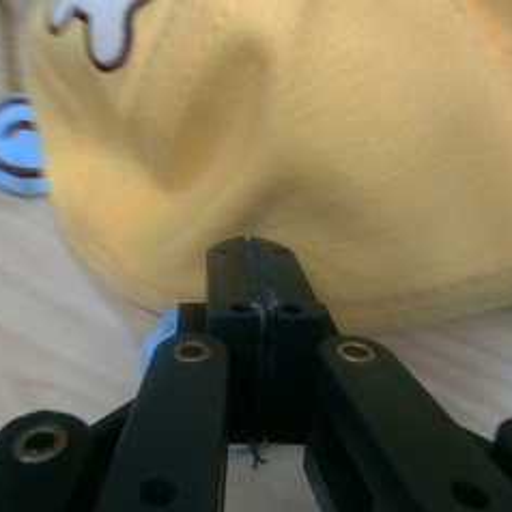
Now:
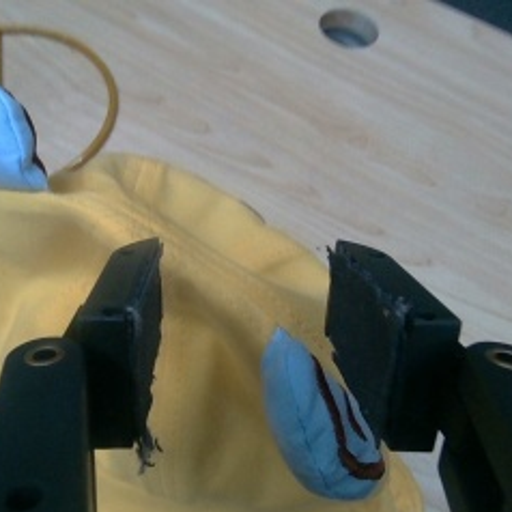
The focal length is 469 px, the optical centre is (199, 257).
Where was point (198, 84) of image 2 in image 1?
out of view
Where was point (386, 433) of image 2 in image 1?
on the gripper
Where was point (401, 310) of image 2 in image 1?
on the gripper
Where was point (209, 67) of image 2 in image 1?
out of view
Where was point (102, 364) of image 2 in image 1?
on the gripper
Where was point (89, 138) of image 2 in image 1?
hidden
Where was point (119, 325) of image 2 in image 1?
on the gripper
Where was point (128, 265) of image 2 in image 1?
on the gripper
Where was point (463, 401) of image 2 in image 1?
on the gripper
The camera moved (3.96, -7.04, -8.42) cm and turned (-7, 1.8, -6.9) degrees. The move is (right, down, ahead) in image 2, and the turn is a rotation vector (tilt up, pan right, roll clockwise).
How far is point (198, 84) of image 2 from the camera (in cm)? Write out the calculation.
Same point in image 1: out of view, so can't triangulate
Depth by eye ≈ 34.2 cm
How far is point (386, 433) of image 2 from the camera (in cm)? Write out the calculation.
Same point in image 1: it moves with the camera, so can't triangulate
Depth by eye ≈ 7.8 cm
